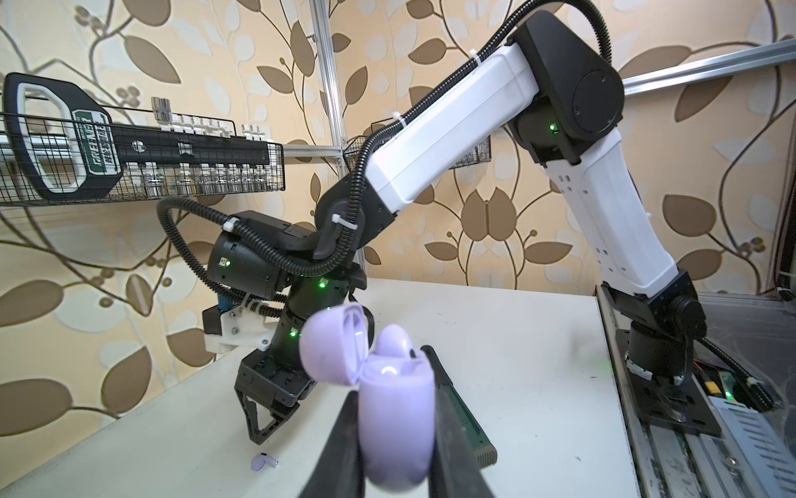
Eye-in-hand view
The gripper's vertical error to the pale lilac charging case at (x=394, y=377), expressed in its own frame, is 3 cm up.
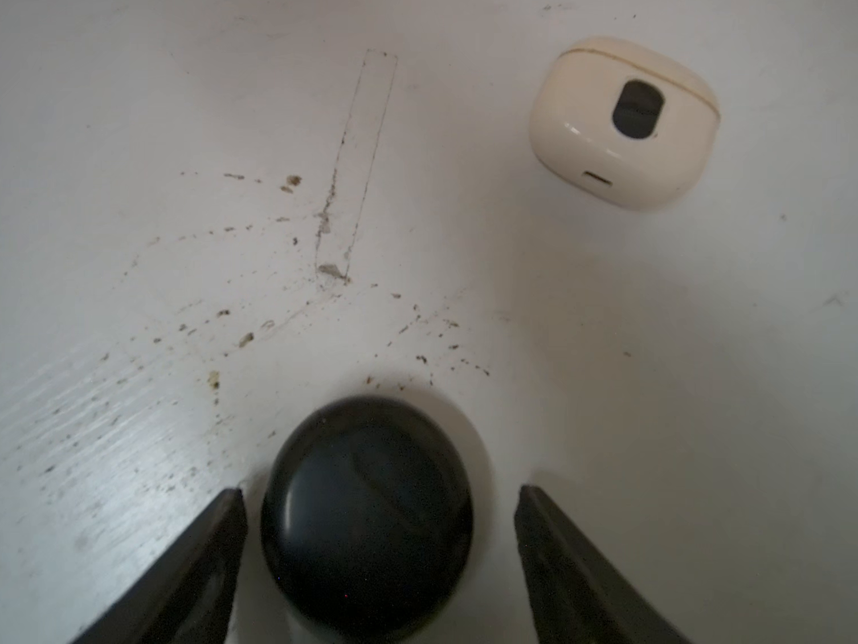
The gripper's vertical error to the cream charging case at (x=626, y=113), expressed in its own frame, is 8 cm up.
